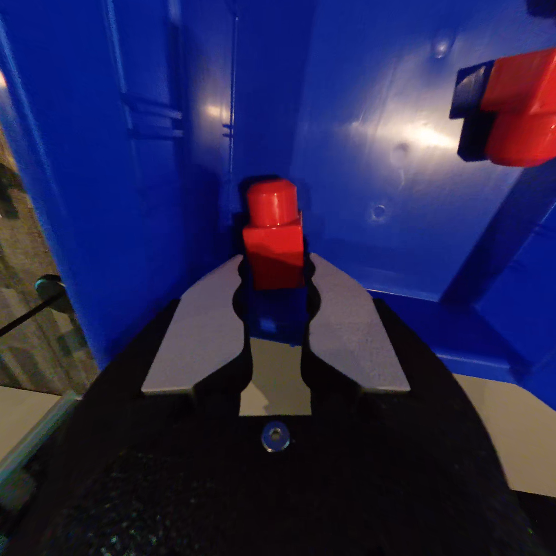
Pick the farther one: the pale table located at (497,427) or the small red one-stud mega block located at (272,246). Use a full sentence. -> Looking at the pale table located at (497,427) and the small red one-stud mega block located at (272,246), the one further back is the pale table.
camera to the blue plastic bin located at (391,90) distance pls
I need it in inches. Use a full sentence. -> The camera sees the blue plastic bin located at (391,90) at a depth of 4.4 inches.
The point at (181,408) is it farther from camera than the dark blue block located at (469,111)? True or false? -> false
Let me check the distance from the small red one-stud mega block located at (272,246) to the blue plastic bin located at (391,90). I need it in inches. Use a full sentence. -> Taking depth into account, the small red one-stud mega block located at (272,246) and the blue plastic bin located at (391,90) are 3.7 inches apart.
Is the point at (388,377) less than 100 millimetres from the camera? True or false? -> true
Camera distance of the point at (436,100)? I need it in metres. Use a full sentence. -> In camera coordinates, the point at (436,100) has a depth of 0.112 metres.
